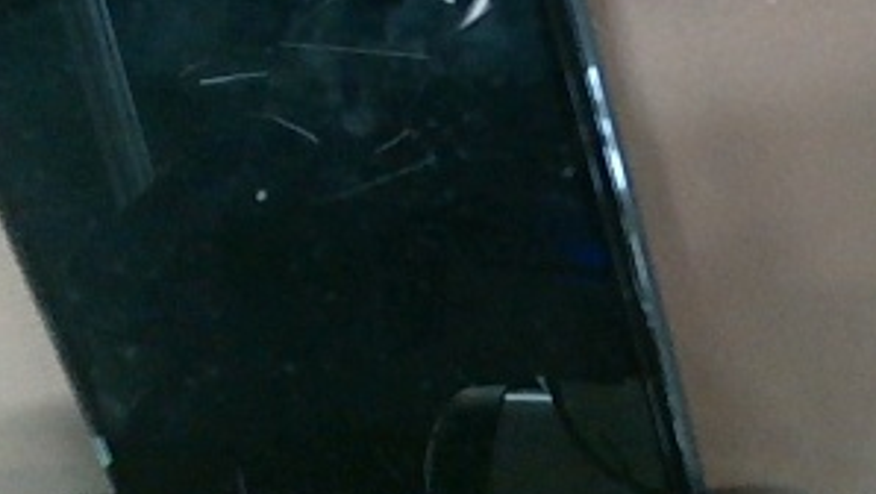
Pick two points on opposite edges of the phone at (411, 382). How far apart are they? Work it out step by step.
Actual size ≈ 7.0 cm
Edges: (103, 460), (662, 320)
Apparent size = √((662 − 103)² + (460 − 320)²) = 576 px
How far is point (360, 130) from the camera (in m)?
0.123
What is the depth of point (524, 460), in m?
0.134
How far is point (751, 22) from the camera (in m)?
0.131
